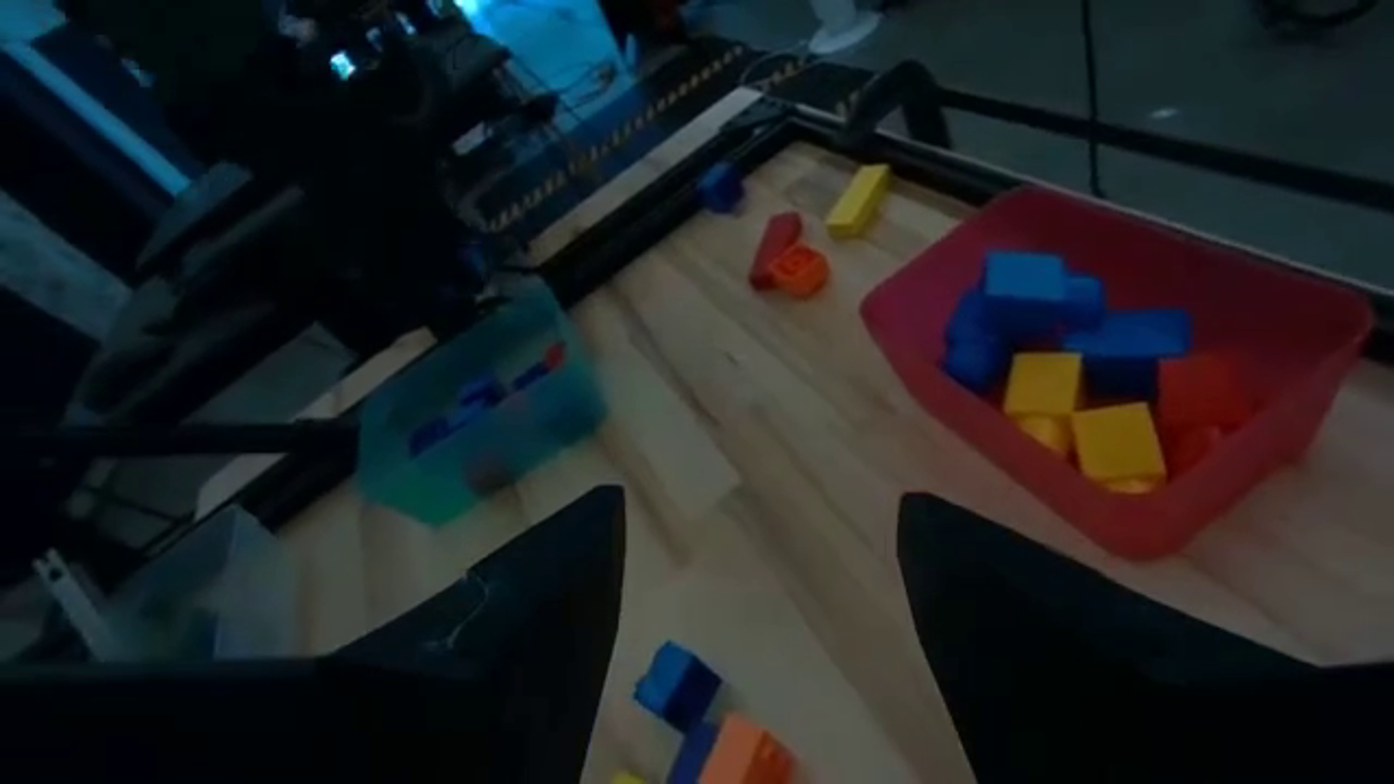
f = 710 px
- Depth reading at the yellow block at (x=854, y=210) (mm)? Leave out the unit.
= 542
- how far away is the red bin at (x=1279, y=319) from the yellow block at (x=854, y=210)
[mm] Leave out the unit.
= 298
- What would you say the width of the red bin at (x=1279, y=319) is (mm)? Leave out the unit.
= 135
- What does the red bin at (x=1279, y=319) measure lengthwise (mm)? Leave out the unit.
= 189
